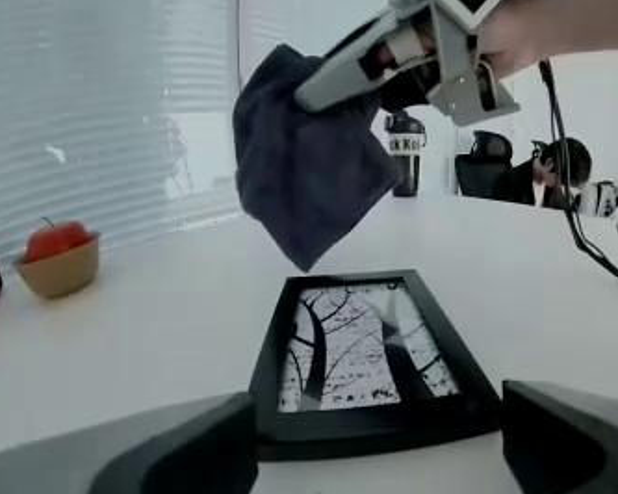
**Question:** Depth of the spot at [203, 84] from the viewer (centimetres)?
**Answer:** About 52.2 cm

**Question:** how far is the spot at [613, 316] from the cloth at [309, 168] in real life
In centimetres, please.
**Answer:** About 27.8 cm

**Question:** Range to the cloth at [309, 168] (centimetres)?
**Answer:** About 22.3 cm

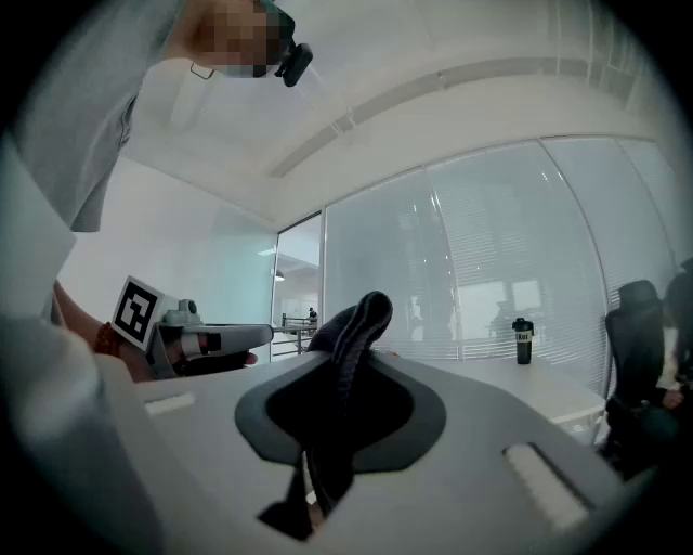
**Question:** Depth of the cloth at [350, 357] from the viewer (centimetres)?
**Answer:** About 8.6 cm

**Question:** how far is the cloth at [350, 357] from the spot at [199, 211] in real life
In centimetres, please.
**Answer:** About 232.7 cm

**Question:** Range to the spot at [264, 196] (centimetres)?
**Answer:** About 216.9 cm

